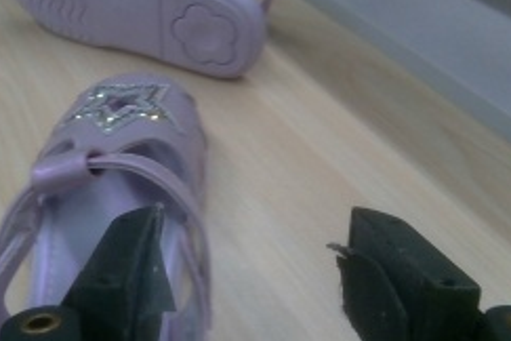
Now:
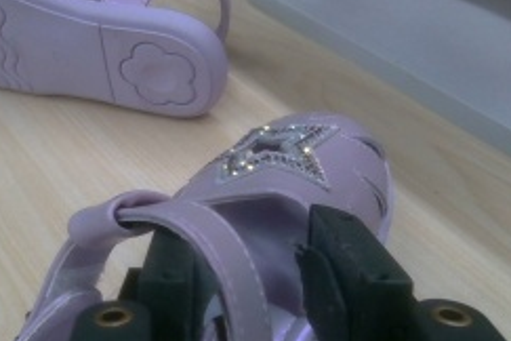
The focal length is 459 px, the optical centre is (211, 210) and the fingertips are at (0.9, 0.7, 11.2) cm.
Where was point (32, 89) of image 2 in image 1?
[91, 40]
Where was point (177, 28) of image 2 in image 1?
out of view
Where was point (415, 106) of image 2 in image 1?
[429, 91]
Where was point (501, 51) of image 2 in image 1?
out of view
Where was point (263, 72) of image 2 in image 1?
[297, 49]
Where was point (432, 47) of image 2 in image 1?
[450, 42]
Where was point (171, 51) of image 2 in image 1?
[218, 13]
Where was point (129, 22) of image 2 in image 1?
out of view
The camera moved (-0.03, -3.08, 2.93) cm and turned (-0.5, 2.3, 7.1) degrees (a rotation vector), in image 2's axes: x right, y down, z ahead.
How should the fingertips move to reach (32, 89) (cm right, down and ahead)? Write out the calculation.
Same point in image 1: (91, 40)
Lens distortion: small
With the camera's turn undone = (91, 40) rotated by (0.5, -2.3, -7.1) degrees = (50, 51)
Disparity in y = 51 - 89 = -38 px
Pixels from centre = 51 - 210 = -159 px
Depth = (focal length * move down - pixels from centre * move ahead) / disparity = (459 * (-3.08) - (-159) * 2.93) / (-38) = (-1413.72 - (-465.87)) / (-38) = -947.85 / (-38) = 24.9 cm
Right of the camera = (x - centre x) * depth / focal length = (32 - 211) * 24.9 / 459 = -9.7 cm
Down from the camera = (y - centre y) * depth / focal length = (89 - 210) * 24.9 / 459 = -6.6 cm
From the fingertips = (right, down, depth) - fingertips = (-9.7, -6.6, 24.9) - (0.9, 0.7, 11.2) = (-10.6, -7.3, 13.7) cm
Between the fingers? no
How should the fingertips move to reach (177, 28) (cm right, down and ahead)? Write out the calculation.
Same point in image 1: out of view, so can't triangulate
Depth by eye ~ 19.4 cm
Right of the camera = (x - centre x) * depth / focal length = (177 - 211) * 19.4 / 459 = -1.4 cm
Down from the camera = (y - centre y) * depth / focal length = (28 - 210) * 19.4 / 459 = -7.7 cm
From the fingertips = (right, down, depth) - fingertips = (-1.4, -7.7, 19.4) - (0.9, 0.7, 11.2) = (-2.3, -8.4, 8.2) cm
Between the fingers? no
